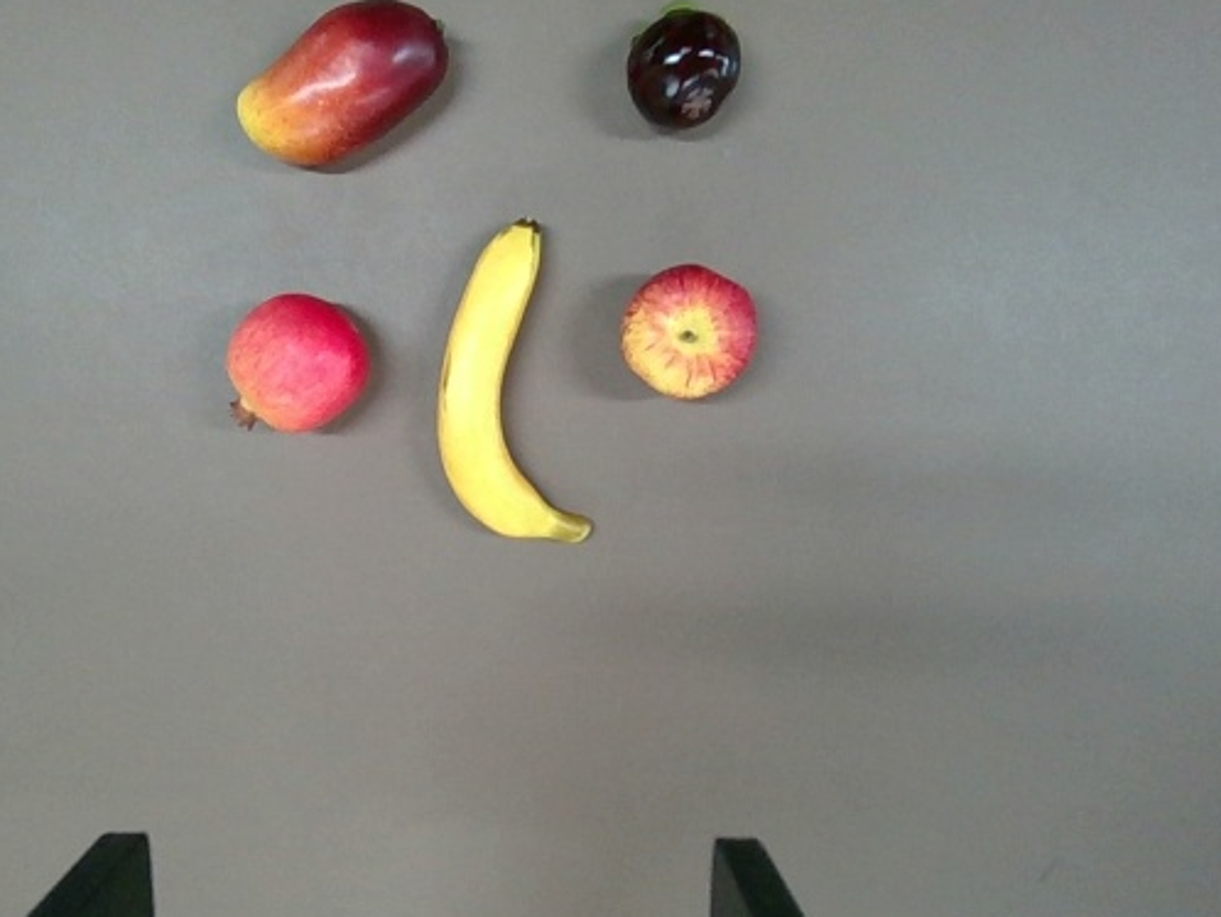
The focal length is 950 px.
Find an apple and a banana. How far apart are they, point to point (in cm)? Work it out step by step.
Apple: pixel (687, 334), depth ≈ 51.0 cm
Banana: pixel (486, 479), depth ≈ 56.1 cm
Gap in the image plane ≈ 13.2 cm
Depth gap = 56.1 − 51.0 = 5.1 cm
Total distance = √(gap in the image plane² + depth gap²) = √(13.2² + 5.1²) = 14.2 cm
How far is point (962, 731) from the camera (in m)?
0.607
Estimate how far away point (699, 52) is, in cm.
49.4
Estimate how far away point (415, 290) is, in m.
0.578
